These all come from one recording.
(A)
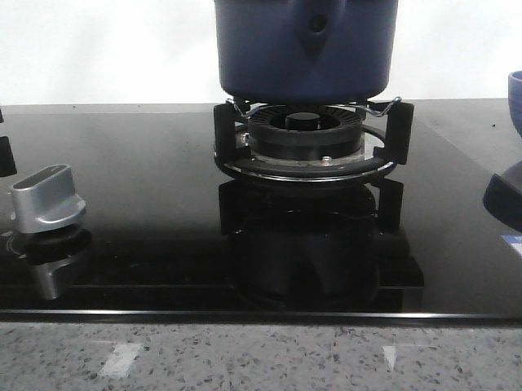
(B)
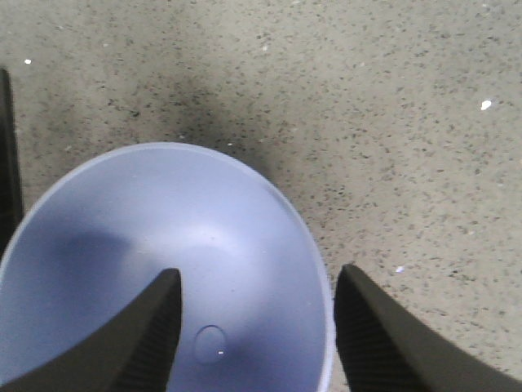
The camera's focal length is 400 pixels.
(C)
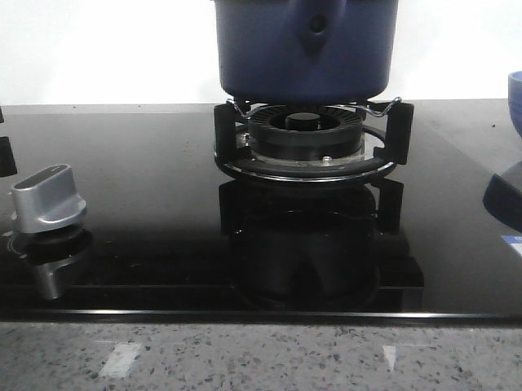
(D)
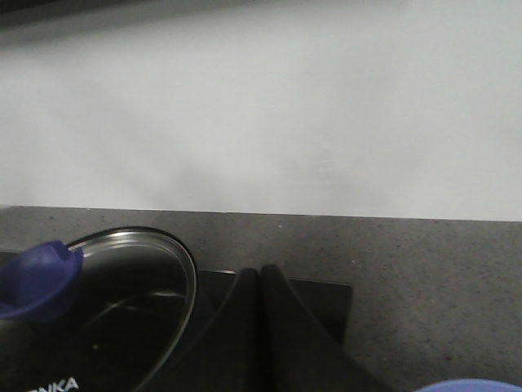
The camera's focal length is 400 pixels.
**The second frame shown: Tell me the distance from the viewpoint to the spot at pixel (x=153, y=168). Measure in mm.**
188

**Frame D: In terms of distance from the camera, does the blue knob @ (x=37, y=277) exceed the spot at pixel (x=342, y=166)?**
no

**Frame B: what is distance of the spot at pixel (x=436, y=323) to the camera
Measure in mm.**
215

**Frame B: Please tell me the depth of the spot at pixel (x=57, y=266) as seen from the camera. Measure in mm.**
202

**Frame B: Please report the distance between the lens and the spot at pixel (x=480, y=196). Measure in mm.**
224

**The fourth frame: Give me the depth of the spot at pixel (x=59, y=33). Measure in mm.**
430

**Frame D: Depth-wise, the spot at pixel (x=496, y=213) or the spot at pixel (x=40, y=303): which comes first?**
spot at pixel (x=40, y=303)

